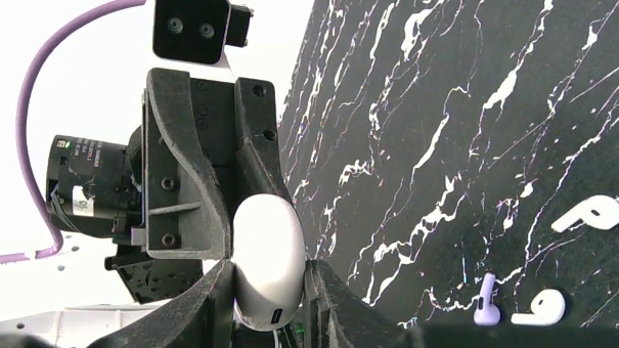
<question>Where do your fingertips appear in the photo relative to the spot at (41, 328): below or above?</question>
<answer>The fingertips appear above the spot at (41, 328) in the photo.</answer>
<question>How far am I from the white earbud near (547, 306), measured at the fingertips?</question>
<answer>The distance separating the white earbud near (547, 306) from the fingertips is 6 inches.</answer>
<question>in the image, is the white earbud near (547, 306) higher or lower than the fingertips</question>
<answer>In the image, the white earbud near (547, 306) appears lower than the fingertips.</answer>
